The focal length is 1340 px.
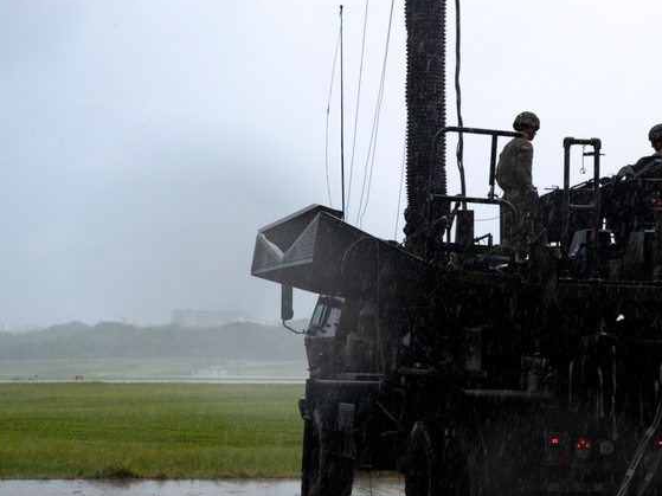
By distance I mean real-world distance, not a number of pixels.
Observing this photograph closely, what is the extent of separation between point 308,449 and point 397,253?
467 cm

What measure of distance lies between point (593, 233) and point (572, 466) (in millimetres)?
1747

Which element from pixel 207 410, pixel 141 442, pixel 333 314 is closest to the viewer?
pixel 333 314

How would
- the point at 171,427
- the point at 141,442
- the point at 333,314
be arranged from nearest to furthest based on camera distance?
the point at 333,314 < the point at 141,442 < the point at 171,427

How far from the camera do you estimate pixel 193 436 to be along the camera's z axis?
30485mm

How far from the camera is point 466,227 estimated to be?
11145 mm

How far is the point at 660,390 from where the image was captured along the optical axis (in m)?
9.84

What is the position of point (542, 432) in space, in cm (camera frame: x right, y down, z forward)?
(154, 134, 962)

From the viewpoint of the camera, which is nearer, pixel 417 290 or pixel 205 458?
pixel 417 290

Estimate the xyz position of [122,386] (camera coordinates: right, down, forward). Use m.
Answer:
(-12.08, 8.05, 78.06)

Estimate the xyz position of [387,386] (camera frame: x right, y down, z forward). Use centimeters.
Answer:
(46, 112, 1073)

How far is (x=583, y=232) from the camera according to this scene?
33.9 ft

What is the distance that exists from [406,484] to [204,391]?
60.0 metres

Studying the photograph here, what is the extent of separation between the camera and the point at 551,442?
9549mm

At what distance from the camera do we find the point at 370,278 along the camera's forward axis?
978 centimetres

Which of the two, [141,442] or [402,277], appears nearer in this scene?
[402,277]

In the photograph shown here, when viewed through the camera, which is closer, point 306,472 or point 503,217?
point 503,217

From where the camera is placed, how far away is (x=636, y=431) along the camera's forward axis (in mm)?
9831

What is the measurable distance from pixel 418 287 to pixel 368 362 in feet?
5.84

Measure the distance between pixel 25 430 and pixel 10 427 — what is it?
1046 mm

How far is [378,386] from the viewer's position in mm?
10988

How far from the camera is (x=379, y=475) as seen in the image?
20.5 metres

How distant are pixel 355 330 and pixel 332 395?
0.68 m
